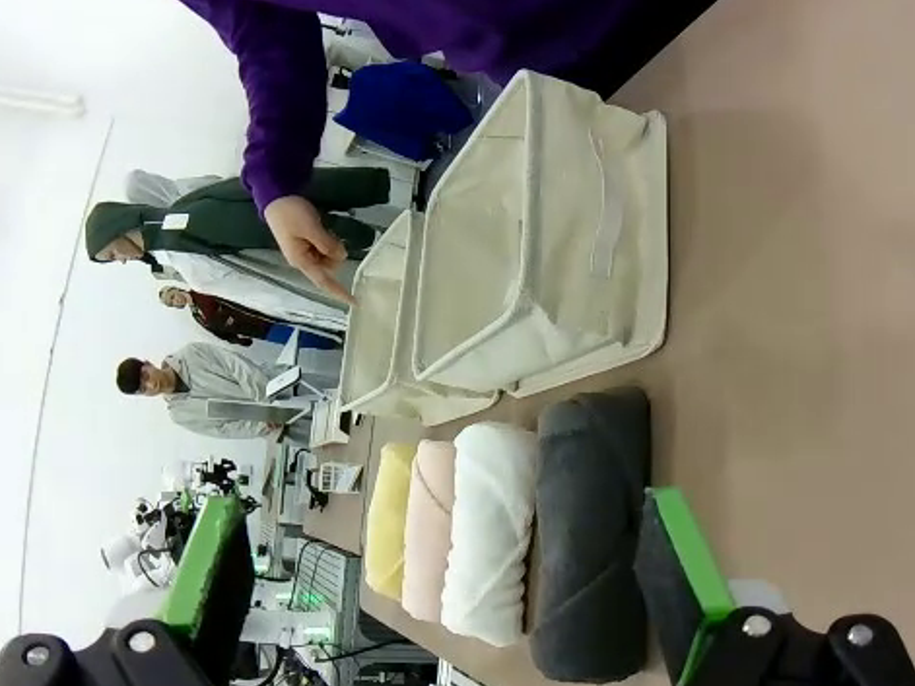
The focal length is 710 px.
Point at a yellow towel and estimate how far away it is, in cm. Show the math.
Location: (385, 515)
Endpoints: (380, 592), (395, 443)
Size in pixels = √((395 - 380)² + (592 - 443)²) = 150 px
Physical size ≈ 21.1 cm
Distance from the camera = focal length × physical size / size in pixels = 710 × 21.1 / 150 = 99.9 cm
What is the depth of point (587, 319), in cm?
51.4
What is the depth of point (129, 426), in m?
5.190
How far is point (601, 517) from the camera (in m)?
0.480
